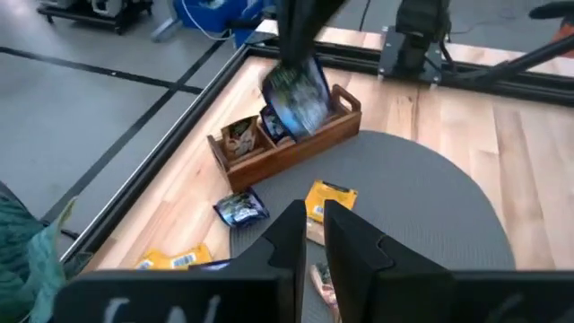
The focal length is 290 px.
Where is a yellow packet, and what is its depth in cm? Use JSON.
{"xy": [195, 256], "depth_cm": 37.6}
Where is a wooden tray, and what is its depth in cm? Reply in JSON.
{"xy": [272, 157], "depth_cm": 43.4}
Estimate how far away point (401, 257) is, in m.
0.064
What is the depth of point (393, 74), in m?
0.596
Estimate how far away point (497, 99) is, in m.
0.566
